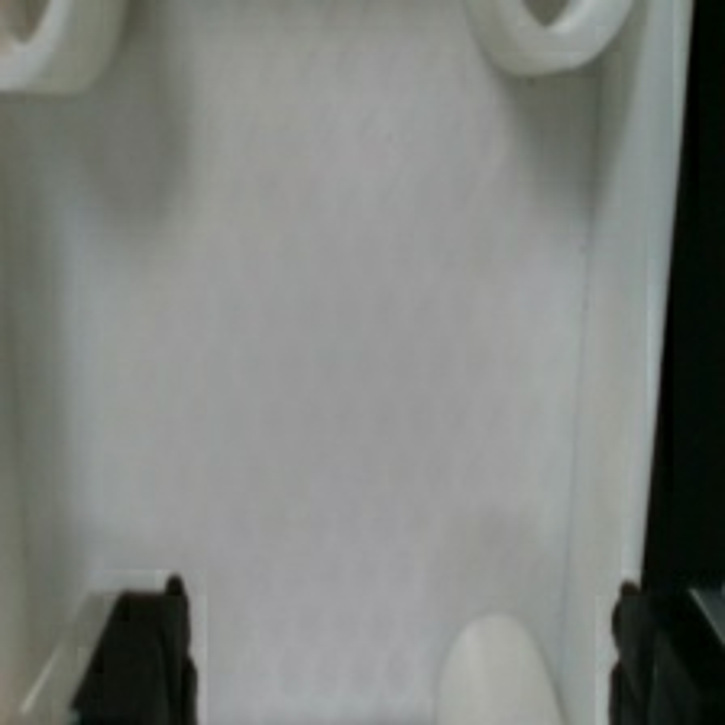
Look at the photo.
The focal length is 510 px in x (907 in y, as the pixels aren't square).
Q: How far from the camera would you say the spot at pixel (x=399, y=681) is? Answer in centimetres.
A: 15.4 cm
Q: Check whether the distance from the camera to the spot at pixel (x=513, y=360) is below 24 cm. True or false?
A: true
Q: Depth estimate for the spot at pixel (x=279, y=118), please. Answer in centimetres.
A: 13.7 cm
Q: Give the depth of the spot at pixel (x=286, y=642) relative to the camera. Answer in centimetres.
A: 15.2 cm
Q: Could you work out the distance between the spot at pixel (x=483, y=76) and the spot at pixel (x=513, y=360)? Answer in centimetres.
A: 4.5 cm
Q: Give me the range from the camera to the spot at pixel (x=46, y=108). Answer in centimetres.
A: 13.5 cm
